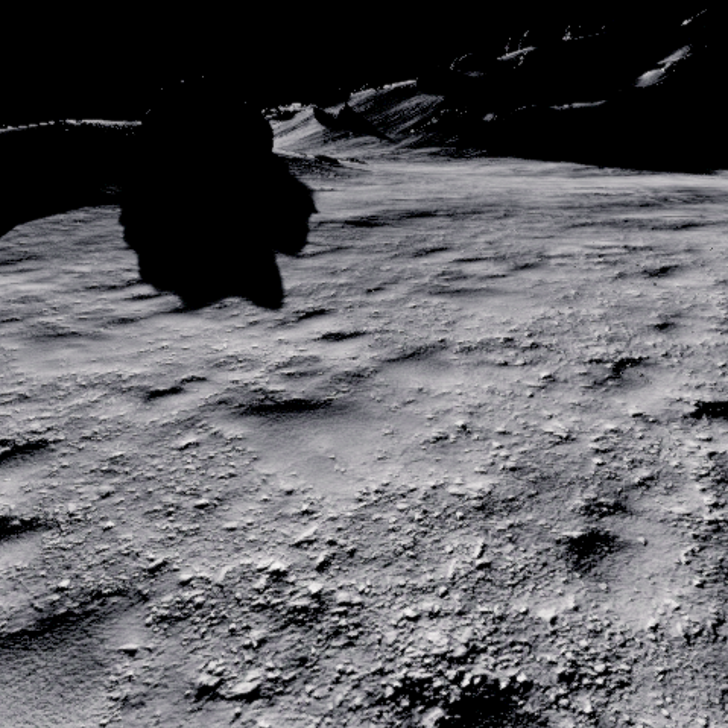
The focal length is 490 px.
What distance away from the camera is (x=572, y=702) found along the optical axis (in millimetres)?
2087

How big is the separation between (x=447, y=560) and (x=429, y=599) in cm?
31

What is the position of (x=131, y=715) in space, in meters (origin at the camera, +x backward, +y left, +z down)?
(-2.09, 1.08, 1.63)

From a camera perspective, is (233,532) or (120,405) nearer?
(233,532)

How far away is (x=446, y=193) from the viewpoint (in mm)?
17990

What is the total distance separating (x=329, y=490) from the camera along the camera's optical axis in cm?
352

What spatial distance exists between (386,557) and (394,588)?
0.24 metres

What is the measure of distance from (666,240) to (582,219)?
2.84 metres

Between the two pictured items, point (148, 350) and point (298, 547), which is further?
point (148, 350)

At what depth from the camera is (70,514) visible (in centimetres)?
337

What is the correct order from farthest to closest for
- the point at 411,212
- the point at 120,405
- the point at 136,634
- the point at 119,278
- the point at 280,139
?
the point at 280,139 > the point at 411,212 > the point at 119,278 > the point at 120,405 > the point at 136,634

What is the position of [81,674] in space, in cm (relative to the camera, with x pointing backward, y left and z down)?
(-228, 142, 156)

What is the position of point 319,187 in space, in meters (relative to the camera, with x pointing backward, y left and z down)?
(-19.36, 1.72, -6.68)

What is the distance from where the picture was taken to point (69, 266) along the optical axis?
10626 mm

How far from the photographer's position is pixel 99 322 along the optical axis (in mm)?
7210

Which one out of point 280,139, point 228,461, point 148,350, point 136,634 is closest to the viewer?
point 136,634

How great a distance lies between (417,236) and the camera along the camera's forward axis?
1160 cm

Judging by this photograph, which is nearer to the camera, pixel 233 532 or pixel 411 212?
pixel 233 532

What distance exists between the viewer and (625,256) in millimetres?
8993

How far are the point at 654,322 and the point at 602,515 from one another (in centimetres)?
389

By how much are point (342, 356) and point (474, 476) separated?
257cm

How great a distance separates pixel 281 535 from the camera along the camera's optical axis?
3121 mm

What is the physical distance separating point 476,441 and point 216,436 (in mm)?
2241
